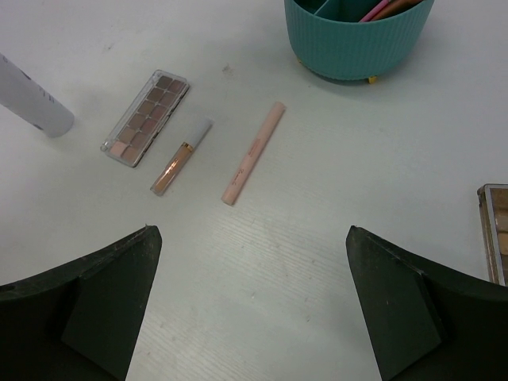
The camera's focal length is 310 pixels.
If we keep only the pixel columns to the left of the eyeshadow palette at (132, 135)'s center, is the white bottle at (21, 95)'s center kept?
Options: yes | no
yes

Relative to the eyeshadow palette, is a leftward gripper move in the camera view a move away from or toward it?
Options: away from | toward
toward

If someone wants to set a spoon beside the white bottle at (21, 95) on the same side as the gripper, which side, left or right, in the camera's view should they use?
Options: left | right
right

